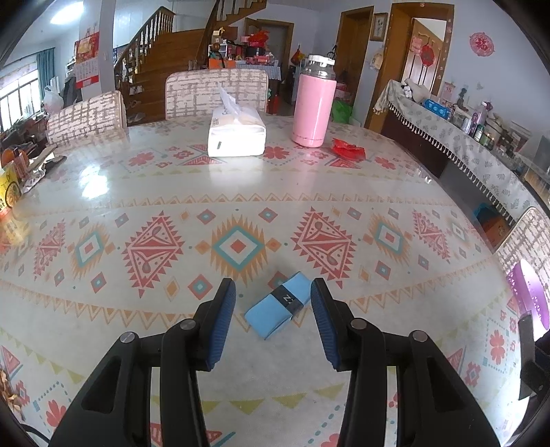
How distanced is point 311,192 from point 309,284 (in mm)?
154

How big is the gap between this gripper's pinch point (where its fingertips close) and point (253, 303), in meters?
0.051

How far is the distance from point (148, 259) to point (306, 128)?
0.340m

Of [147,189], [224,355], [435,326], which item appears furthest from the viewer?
[147,189]

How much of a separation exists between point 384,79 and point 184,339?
2908mm

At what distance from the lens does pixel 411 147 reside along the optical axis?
1172 mm

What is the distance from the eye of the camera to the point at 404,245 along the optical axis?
0.234 metres

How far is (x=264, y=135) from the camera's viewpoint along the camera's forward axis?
0.317 meters

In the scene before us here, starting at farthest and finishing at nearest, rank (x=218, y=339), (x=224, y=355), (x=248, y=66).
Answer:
(x=248, y=66) > (x=224, y=355) > (x=218, y=339)

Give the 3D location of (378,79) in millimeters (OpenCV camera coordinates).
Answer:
(1294, -1832, 1881)

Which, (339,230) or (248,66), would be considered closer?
(339,230)

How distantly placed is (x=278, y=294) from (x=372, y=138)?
0.543m

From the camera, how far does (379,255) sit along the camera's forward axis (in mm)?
218

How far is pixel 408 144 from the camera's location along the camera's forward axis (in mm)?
1203

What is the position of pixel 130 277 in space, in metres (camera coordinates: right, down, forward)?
(-0.139, 0.048, 0.166)

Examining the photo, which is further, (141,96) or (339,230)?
(141,96)

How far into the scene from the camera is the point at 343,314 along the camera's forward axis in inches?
3.30

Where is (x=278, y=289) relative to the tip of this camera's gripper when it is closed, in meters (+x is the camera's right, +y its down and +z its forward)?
(0.004, 0.013, 0.032)

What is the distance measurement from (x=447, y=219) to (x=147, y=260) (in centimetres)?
46.1

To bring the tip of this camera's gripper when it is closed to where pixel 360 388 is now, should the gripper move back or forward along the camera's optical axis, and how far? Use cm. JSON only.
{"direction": "back", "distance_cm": 8.6}

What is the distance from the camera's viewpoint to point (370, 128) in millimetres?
2250

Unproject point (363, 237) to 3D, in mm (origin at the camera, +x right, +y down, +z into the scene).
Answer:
(107, 10, 237)

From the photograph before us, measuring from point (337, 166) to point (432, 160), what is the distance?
149.4 centimetres

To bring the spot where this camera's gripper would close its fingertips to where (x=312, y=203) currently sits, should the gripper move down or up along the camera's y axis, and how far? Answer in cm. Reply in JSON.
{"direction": "up", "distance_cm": 6.7}

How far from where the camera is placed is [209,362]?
0.200 feet

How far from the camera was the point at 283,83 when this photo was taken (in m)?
3.674

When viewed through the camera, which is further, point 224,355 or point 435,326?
point 435,326
